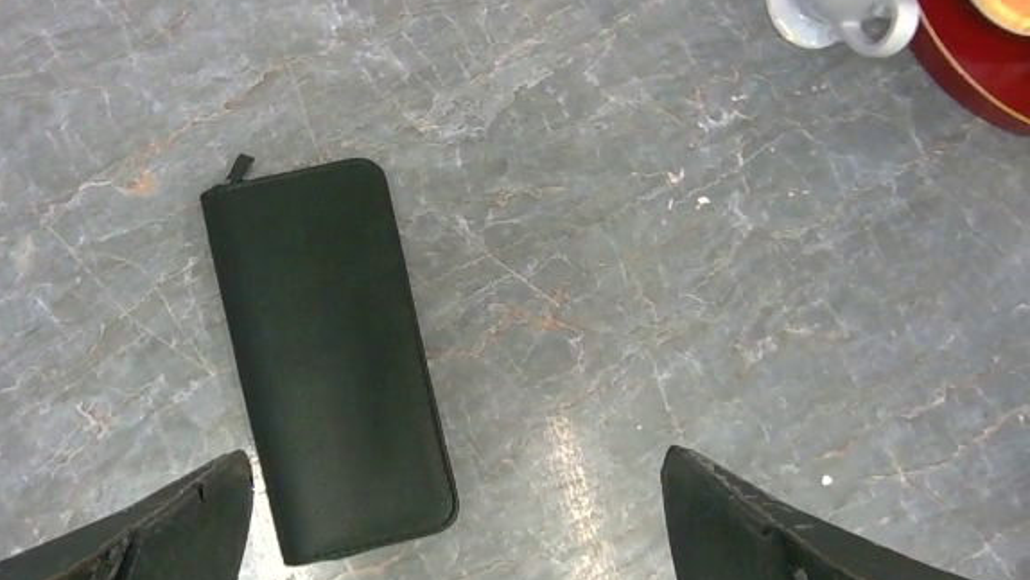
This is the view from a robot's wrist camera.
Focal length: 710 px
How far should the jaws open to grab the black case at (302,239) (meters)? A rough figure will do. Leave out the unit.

0.10

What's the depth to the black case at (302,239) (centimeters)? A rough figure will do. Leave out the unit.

40

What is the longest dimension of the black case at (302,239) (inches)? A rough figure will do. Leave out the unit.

9

